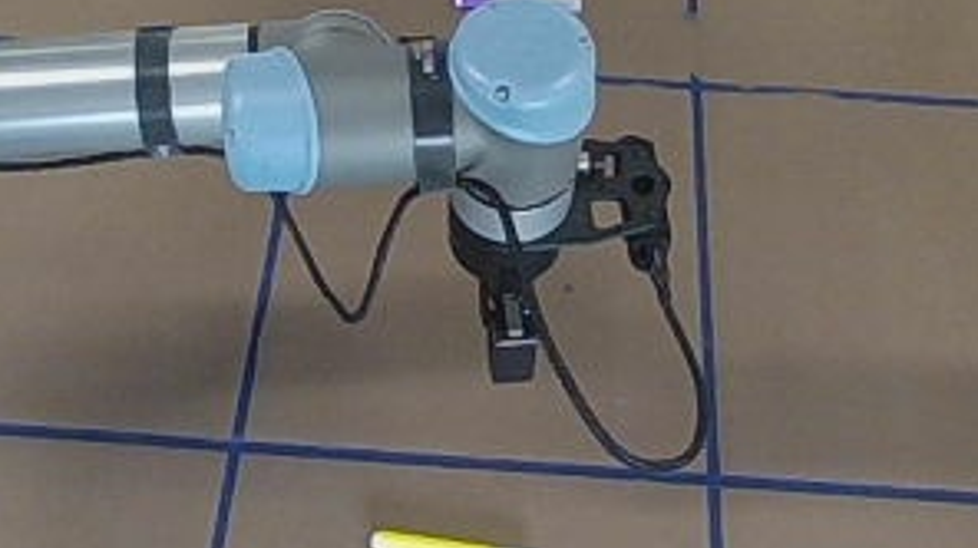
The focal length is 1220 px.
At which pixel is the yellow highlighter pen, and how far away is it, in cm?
(404, 546), 97.1 cm
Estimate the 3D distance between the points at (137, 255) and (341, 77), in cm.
57.8
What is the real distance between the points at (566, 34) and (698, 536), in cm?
54.5
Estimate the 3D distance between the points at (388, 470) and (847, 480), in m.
0.379
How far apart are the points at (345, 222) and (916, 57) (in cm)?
61.3
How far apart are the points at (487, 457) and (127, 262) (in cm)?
37.7
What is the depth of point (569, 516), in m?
0.993
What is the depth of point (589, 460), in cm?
101.6
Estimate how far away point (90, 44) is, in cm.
74.5
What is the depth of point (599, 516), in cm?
98.9
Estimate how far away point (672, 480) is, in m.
1.008
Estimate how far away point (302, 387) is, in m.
1.056
